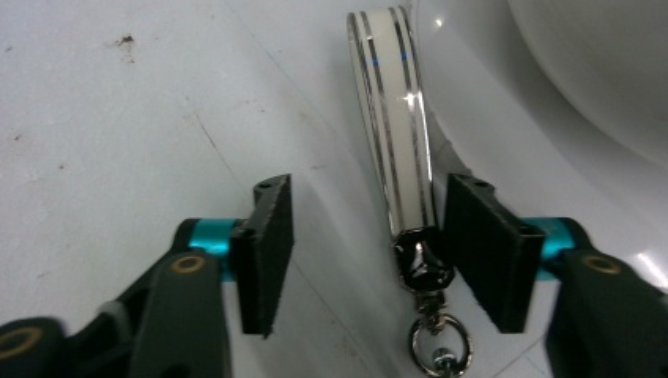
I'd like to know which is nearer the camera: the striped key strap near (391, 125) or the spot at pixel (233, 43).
Going with the striped key strap near (391, 125).
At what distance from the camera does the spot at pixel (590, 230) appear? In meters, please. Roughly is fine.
The camera is 0.10 m from the spot at pixel (590, 230).
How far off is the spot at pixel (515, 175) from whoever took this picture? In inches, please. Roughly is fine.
About 4 in from the camera.
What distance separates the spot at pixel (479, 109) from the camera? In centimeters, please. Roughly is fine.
The depth is 10 cm.
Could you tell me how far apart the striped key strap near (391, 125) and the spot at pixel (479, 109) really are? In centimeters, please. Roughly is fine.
Estimated: 3 cm.
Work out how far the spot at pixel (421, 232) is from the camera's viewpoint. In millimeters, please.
The depth is 99 mm.
